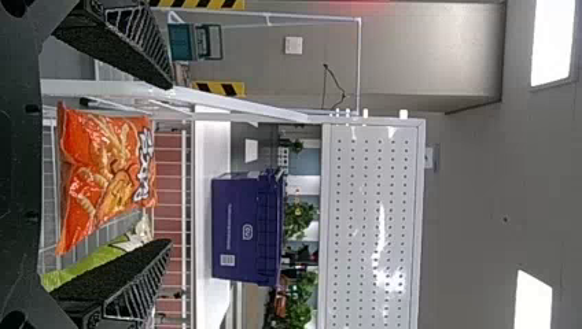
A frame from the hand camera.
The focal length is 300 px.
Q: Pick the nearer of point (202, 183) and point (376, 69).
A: Point (202, 183)
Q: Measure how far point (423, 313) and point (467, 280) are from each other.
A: About 1.11 m
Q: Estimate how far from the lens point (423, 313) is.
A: About 3.43 m
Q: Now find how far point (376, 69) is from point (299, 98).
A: About 0.61 m
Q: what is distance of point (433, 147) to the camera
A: About 3.25 m
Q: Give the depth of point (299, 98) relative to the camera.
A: About 2.36 m
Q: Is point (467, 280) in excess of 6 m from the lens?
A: No
